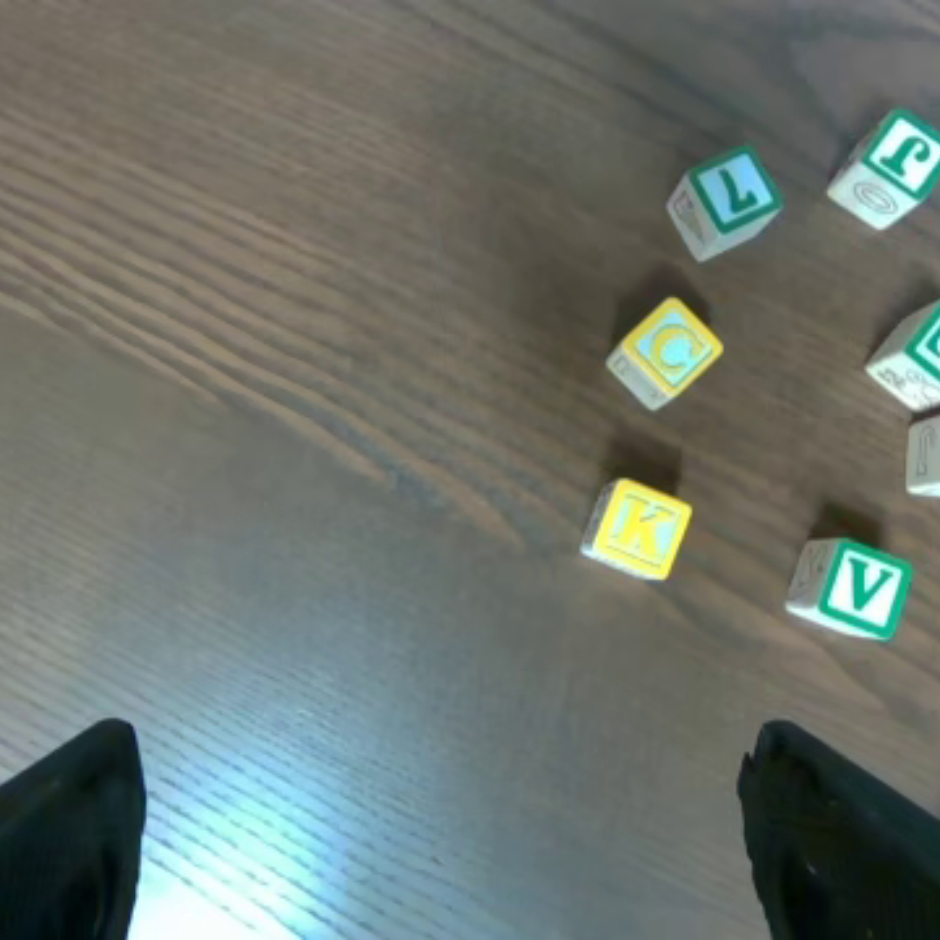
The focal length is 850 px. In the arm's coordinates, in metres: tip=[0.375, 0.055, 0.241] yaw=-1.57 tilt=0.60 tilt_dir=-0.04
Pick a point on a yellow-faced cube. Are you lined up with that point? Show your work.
Yellow-faced cube: at (635, 526)
Spot straight below the gripper: (415, 643)
Gap right in the image ≈ 0.082 m
Gap up in the image ≈ 0.046 m
Image right, in the arm's axes = (cos(yaw), sin(yaw)) = (cos(-1.57), sin(-1.57)) = (0.001, -1.000)
Image up, in the arm's axes = (-sin(yaw), cos(yaw)) = (1.000, 0.001)
Move = gap right × image right + gap up × image up = 0.082 × (0.001, -1.000) + 0.046 × (1.000, 0.001) = (0.046, -0.082) m
New position = tip + move = (0.375, 0.055) + (0.046, -0.082) = (0.421, -0.027) m
Distance to move = √(0.046² + (-0.082)²) = 0.094 m
Lined up (within 0.02 m)? 0.094 ≥ 0.02, so no
